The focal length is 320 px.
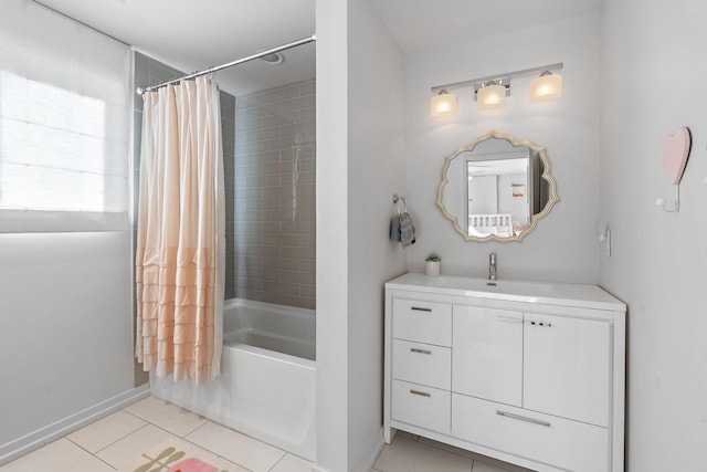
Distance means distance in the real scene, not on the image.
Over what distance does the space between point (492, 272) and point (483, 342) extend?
52cm

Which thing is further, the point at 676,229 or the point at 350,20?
the point at 350,20

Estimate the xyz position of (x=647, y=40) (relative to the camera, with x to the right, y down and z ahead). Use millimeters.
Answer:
(1029, -683, 1110)

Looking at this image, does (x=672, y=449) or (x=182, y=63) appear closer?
(x=672, y=449)

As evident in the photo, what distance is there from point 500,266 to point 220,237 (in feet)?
5.94

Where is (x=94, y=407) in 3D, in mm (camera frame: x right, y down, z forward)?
(-1685, 1114, 2066)

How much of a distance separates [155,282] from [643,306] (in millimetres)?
2537

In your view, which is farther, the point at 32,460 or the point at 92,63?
the point at 92,63

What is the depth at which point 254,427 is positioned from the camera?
1.91 meters

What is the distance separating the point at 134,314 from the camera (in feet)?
7.50

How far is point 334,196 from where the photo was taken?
1.53 m

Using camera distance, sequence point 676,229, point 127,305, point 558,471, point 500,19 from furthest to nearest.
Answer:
point 127,305 → point 500,19 → point 558,471 → point 676,229

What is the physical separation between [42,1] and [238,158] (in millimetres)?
1620

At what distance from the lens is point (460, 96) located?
7.06 ft

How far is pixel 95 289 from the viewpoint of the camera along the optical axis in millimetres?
2078

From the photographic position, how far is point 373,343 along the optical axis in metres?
1.82

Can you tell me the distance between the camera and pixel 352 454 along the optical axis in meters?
1.56

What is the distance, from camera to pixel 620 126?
56.8 inches

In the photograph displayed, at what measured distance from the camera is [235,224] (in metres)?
3.23

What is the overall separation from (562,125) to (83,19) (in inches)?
118

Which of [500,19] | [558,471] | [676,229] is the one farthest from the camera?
[500,19]

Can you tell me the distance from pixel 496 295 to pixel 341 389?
2.93 ft

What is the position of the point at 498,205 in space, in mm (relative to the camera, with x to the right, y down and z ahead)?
(945, -201, 2066)
